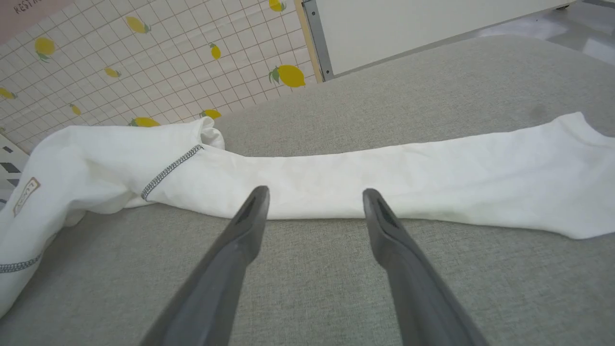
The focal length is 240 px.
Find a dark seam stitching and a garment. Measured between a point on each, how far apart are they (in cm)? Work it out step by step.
Dark seam stitching: at (197, 148), depth ≈ 24.8 cm
Garment: at (526, 178), depth ≈ 15.9 cm
Offset in the image plane ≈ 27.0 cm
Depth offset = 24.8 - 15.9 = 8.9 cm
Distance = sqrt(offset in the image plane^2 + depth offset^2) = sqrt(27.0^2 + 8.9^2) = 28.4 cm
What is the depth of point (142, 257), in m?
0.195
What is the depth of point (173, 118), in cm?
90.0
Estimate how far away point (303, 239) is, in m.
0.175
